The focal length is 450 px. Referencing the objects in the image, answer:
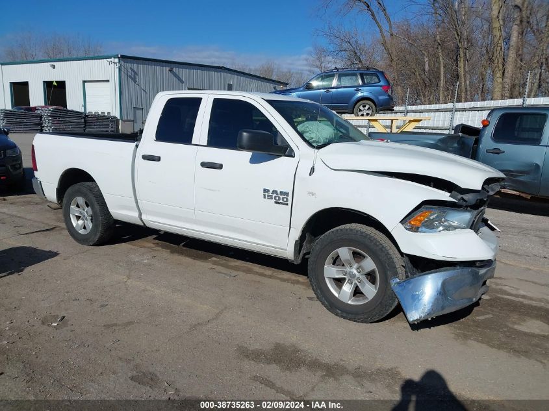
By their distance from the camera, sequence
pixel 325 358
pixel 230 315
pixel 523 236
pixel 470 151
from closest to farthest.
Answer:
pixel 325 358 < pixel 230 315 < pixel 523 236 < pixel 470 151

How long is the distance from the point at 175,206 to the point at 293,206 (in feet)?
5.09

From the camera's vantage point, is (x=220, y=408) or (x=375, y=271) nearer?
(x=220, y=408)

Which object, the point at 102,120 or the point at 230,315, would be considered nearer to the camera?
the point at 230,315

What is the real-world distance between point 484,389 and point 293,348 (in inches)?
54.4

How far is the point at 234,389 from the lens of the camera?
3.05 meters

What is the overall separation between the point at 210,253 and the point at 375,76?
1067cm

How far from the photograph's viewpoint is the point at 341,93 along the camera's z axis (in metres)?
14.6

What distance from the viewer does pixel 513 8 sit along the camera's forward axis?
799 inches

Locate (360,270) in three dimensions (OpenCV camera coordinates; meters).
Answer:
(0.74, 0.56, 3.91)

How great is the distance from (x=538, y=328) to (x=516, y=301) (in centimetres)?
59

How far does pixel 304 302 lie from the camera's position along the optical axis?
444cm

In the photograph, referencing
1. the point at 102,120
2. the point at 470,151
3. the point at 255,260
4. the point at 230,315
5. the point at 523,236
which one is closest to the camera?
the point at 230,315

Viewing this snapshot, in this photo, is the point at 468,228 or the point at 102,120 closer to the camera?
the point at 468,228

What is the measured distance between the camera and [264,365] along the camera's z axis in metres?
3.35

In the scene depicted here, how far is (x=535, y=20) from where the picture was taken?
74.5ft

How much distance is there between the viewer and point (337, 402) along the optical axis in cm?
294

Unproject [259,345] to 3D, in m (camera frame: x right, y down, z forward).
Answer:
(-0.12, 1.12, 3.63)

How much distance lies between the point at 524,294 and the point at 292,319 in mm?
2584

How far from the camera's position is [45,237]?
21.4 feet

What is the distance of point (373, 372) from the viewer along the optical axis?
3289 millimetres

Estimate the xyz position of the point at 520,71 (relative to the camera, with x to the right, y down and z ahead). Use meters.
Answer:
(11.71, -6.37, 21.58)

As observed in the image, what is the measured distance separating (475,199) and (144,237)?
4612mm
